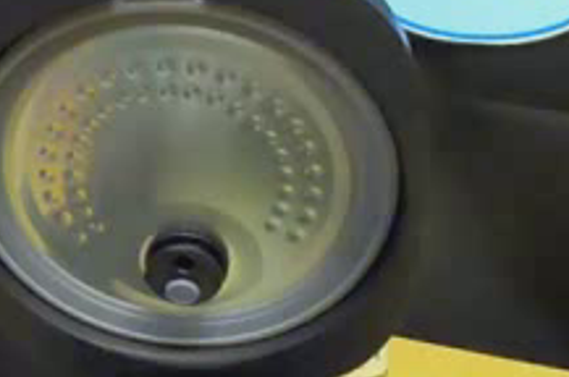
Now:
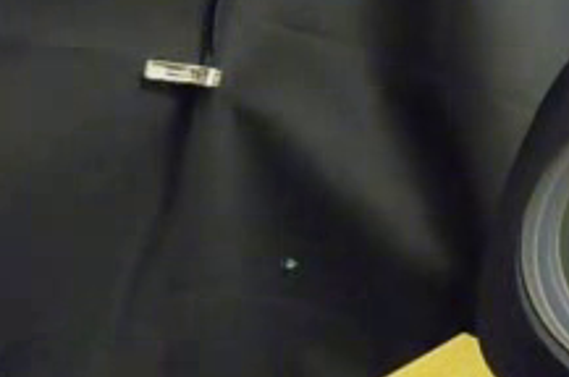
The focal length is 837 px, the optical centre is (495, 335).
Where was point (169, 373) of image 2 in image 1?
out of view
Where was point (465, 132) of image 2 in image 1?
hidden
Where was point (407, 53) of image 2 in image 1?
hidden
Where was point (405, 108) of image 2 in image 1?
hidden
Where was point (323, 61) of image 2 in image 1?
hidden
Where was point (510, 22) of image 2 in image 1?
out of view
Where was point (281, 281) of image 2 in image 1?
hidden
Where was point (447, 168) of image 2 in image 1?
hidden
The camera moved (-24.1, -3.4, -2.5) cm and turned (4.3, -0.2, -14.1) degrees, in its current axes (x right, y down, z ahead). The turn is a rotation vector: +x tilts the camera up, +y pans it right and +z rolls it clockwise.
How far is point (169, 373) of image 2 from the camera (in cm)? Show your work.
Match in image 1: out of view, so can't triangulate
Depth by eye ≈ 96.5 cm
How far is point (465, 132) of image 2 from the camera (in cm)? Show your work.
Match in image 1: hidden, so can't triangulate
Depth by eye ≈ 89.1 cm
